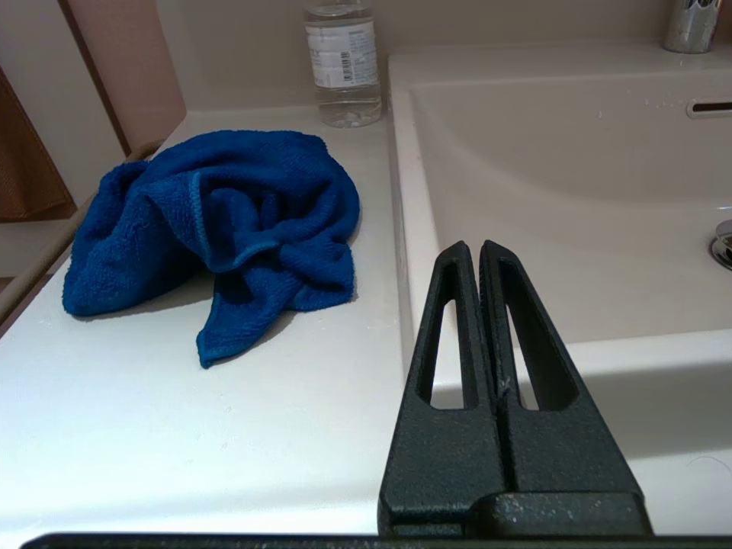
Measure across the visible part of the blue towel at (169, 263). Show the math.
Physical size ≈ 17.6 cm
Edges: (62, 305), (357, 192)
Size in pixels = √((357 - 62)² + (305 - 192)²) = 316 px
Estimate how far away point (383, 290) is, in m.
0.275
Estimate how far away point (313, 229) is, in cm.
29.4
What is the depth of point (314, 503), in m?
0.183
